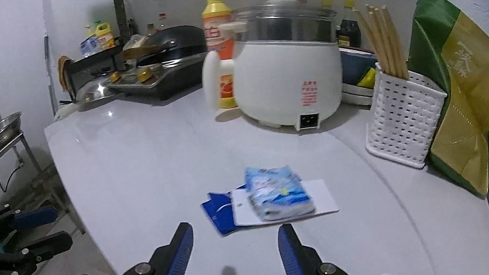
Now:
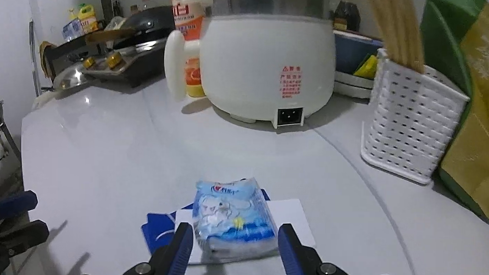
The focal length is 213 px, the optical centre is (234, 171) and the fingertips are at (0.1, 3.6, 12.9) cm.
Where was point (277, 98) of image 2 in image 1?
[298, 106]
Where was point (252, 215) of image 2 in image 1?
[292, 186]
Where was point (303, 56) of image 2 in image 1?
[318, 73]
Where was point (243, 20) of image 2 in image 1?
[270, 45]
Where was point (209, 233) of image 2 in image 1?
[262, 200]
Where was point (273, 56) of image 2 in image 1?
[294, 74]
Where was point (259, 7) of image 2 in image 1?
[282, 34]
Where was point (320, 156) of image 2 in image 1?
[335, 151]
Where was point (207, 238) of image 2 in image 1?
[262, 203]
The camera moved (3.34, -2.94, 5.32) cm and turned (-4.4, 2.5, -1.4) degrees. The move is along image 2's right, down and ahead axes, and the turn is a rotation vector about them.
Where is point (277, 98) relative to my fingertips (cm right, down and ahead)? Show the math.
Match in image 1: (298, 106)
Lens distortion: too large to triangulate
Depth ~ 21.4 cm
Right of the camera ~ 4.6 cm
Down from the camera ~ -7.8 cm
From the fingertips = (right, down, depth) - fingertips = (4.6, -7.8, 21.4) - (0.1, 3.6, 12.9) = (4.5, -11.4, 8.5) cm
Between the fingers? no
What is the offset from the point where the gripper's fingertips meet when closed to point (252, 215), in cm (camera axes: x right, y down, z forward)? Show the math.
Match in image 1: (292, 186)
Lens distortion: small
Corrected for the turn = (292, 186) rotated by (4.4, -2.5, 1.4) degrees = (282, 171)
Parallax in y = 171 - 215 = -44 px
Pixels from centre = 171 - 171 = 0 px
Depth = (focal length * move down - pixels from centre * move ahead) / parallax = (213 * (-2.94) - 0 * 5.32) / (-44) = (-626.22 - 0) / (-44) = -626.22 / (-44) = 14.2 cm
Right of the camera = (x - centre x) * depth / focal length = (252 - 234) * 14.2 / 213 = 1.2 cm
Down from the camera = (y - centre y) * depth / focal length = (215 - 171) * 14.2 / 213 = 2.9 cm
From the fingertips = (right, down, depth) - fingertips = (1.2, 2.9, 14.2) - (0.1, 3.6, 12.9) = (1.1, -0.7, 1.3) cm
Between the fingers? maybe
